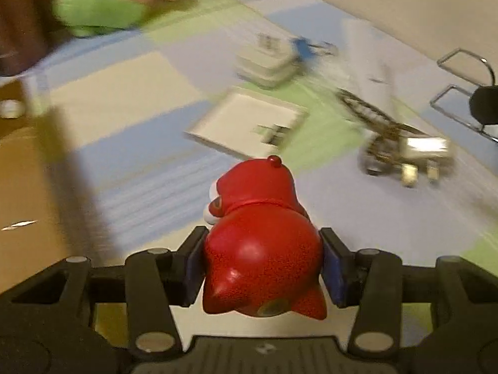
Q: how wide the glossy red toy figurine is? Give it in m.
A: 0.039 m
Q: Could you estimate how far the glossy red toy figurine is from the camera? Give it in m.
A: 0.117 m
